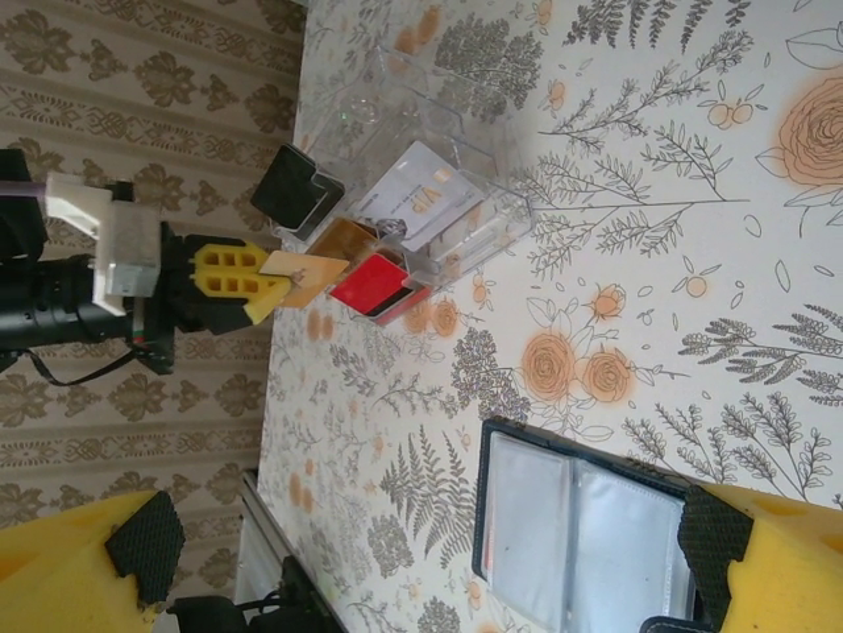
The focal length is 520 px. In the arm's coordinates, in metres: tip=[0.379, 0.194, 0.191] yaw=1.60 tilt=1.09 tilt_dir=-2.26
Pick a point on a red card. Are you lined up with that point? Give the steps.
Red card: pixel (372, 280)
Where the gripper would land if lowered straight down: (816, 452)
Offset right in the picture ≈ -0.271 m
Offset up in the picture ≈ 0.122 m
Picture right, in the arm's axes = (cos(yaw), sin(yaw)) = (cos(1.60), sin(1.60)) = (-0.029, 1.000)
Picture up, in the arm's axes = (-sin(yaw), cos(yaw)) = (-1.000, -0.029)
Move = offset right × picture right + offset up × picture up = -0.271 × (-0.029, 1.000) + 0.122 × (-1.000, -0.029) = (-0.114, -0.275) m
Target = tip + move = (0.379, 0.194) + (-0.114, -0.275) = (0.265, -0.081) m
Length of the move = √((-0.114)² + (-0.275)²) = 0.298 m
Lined up (within 0.02 m)? 0.298 ≥ 0.02, so no
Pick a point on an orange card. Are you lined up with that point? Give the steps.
Orange card: pixel (306, 273)
Where the gripper would land if lowered straight down: (816, 452)
Offset right in the picture ≈ -0.269 m
Offset up in the picture ≈ 0.119 m
Picture right, in the arm's axes = (cos(yaw), sin(yaw)) = (cos(1.60), sin(1.60)) = (-0.029, 1.000)
Picture up, in the arm's axes = (-sin(yaw), cos(yaw)) = (-1.000, -0.029)
Move = offset right × picture right + offset up × picture up = -0.269 × (-0.029, 1.000) + 0.119 × (-1.000, -0.029) = (-0.111, -0.272) m
Target = tip + move = (0.379, 0.194) + (-0.111, -0.272) = (0.268, -0.078) m
Length of the move = √((-0.111)² + (-0.272)²) = 0.294 m
Lined up (within 0.02 m)? 0.294 ≥ 0.02, so no
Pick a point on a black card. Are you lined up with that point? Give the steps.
Black card: pixel (297, 185)
Where the gripper would land if lowered straight down: (816, 452)
Offset right in the picture ≈ -0.279 m
Offset up in the picture ≈ 0.191 m
Picture right, in the arm's axes = (cos(yaw), sin(yaw)) = (cos(1.60), sin(1.60)) = (-0.029, 1.000)
Picture up, in the arm's axes = (-sin(yaw), cos(yaw)) = (-1.000, -0.029)
Move = offset right × picture right + offset up × picture up = -0.279 × (-0.029, 1.000) + 0.191 × (-1.000, -0.029) = (-0.183, -0.285) m
Target = tip + move = (0.379, 0.194) + (-0.183, -0.285) = (0.196, -0.091) m
Length of the move = √((-0.183)² + (-0.285)²) = 0.339 m
Lined up (within 0.02 m)? 0.339 ≥ 0.02, so no
